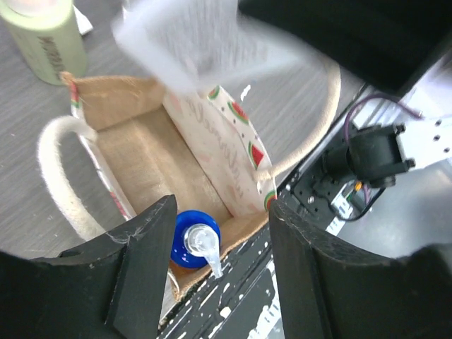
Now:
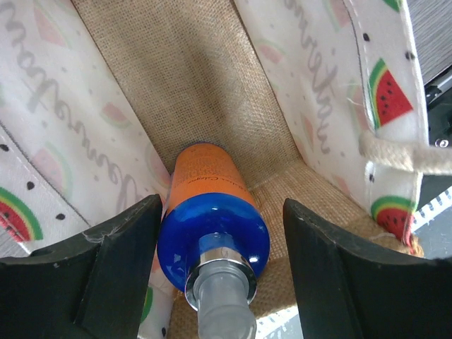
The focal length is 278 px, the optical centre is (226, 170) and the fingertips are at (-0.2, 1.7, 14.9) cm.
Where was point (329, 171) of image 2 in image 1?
[245, 205]
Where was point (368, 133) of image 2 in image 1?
[253, 171]
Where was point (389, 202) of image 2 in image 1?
[268, 196]
